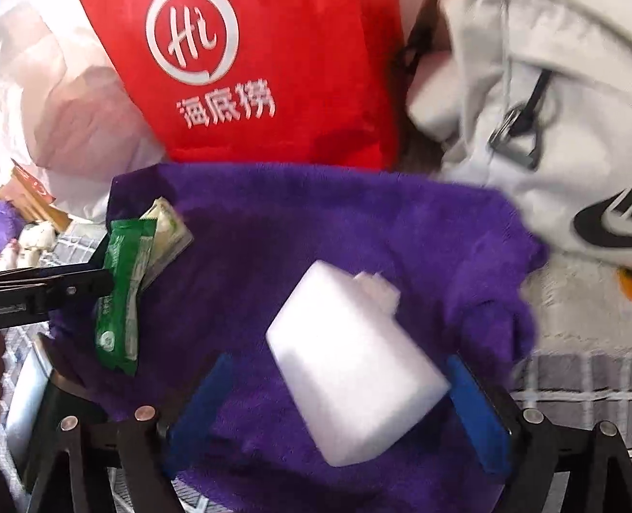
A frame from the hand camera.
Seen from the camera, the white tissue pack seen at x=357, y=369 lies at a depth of 101 mm.
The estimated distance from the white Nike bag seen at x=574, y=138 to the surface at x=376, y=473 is 204 mm.
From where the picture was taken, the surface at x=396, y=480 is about 108 mm away.
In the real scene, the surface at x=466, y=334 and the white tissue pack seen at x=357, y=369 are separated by 65 mm, point to point.
